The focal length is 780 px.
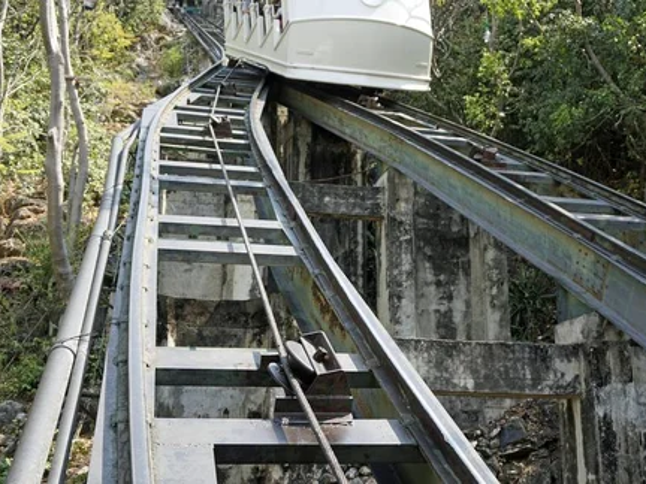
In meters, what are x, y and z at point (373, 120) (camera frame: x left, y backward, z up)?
(-0.51, -8.02, 1.25)

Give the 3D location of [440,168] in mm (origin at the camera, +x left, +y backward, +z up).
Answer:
(-946, -6294, 596)

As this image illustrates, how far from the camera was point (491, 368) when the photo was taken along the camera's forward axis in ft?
19.5

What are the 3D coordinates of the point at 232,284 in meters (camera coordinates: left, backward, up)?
(0.97, -8.46, -0.46)

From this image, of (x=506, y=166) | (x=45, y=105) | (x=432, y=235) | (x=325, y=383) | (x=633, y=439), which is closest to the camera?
(x=325, y=383)

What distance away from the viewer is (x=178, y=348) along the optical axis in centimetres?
326

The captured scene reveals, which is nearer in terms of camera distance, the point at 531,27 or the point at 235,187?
the point at 235,187

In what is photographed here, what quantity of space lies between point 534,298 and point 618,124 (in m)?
2.64

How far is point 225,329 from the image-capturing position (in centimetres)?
756

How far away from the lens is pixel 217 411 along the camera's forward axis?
657 centimetres

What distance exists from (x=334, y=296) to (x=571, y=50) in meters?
8.28

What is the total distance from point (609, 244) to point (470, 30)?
34.2ft

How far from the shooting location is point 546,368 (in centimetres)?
604

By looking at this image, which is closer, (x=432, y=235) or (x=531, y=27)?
(x=432, y=235)

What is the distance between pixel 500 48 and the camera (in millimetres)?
12793

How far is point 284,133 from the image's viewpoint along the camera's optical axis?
12445 mm

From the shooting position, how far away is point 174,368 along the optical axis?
9.94 ft

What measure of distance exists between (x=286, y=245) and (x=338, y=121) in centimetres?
465

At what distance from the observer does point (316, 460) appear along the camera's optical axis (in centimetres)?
254

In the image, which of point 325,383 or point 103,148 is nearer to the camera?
point 325,383

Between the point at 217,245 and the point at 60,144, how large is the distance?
5.03m

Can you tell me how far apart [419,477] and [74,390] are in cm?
116

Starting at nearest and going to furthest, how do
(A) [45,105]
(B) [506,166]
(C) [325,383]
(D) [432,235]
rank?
(C) [325,383], (B) [506,166], (D) [432,235], (A) [45,105]
